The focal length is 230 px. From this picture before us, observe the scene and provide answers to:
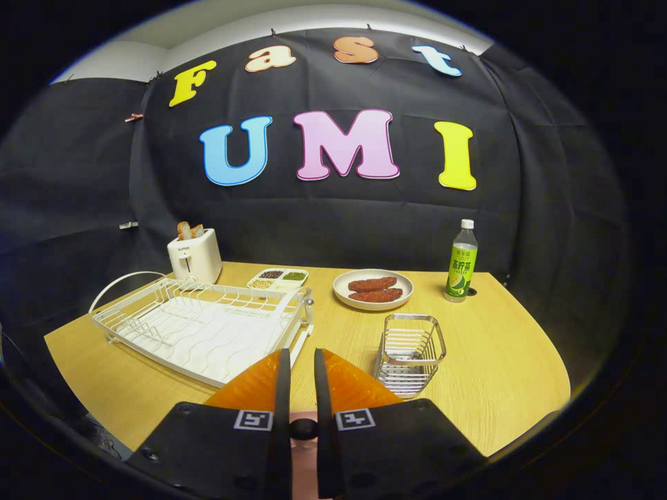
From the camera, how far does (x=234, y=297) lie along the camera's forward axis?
0.527 meters

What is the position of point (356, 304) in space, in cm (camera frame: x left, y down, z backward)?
(-5.0, 13.3, -47.3)

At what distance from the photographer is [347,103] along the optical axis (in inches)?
25.41

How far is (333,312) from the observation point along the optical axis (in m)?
0.473

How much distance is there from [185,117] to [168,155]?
0.220 m

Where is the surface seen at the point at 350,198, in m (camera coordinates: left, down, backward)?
(-0.059, -0.196, -0.736)

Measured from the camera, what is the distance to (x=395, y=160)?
2.268ft

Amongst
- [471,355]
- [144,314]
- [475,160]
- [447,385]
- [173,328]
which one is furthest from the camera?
[475,160]

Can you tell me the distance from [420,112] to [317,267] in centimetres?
76.8

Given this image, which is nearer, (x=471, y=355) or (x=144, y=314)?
(x=471, y=355)

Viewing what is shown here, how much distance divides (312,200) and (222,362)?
0.616 meters

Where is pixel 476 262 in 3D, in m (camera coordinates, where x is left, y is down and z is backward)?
(-0.558, 0.046, -0.758)

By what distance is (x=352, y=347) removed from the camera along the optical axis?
350 millimetres

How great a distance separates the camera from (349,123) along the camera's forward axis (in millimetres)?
666

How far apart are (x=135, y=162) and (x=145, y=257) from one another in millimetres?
579

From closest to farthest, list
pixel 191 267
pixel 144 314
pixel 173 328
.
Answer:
pixel 173 328 < pixel 144 314 < pixel 191 267

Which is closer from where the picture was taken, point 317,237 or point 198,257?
point 198,257

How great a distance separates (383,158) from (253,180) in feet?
1.502

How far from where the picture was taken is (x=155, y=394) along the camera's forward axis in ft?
0.590

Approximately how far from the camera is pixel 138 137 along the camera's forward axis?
2.288 ft

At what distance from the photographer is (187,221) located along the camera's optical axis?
32.13 inches

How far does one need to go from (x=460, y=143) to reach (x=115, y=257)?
5.056 feet
